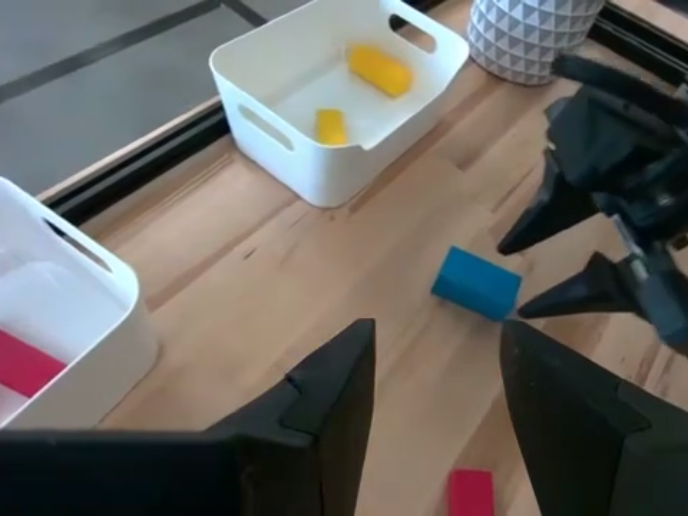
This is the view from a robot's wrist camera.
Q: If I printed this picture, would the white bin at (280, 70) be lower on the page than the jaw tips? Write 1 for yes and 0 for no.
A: 0
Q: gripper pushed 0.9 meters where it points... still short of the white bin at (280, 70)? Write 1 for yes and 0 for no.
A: 0
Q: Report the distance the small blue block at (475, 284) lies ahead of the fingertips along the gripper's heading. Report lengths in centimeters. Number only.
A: 22.5
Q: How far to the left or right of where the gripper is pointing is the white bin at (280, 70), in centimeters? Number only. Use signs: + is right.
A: -12.7
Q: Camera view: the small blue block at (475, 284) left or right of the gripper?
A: right
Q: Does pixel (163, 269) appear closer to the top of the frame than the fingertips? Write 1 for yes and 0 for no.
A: 1
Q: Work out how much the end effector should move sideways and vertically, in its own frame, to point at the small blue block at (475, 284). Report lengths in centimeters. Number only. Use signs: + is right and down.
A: 4.3, 7.9
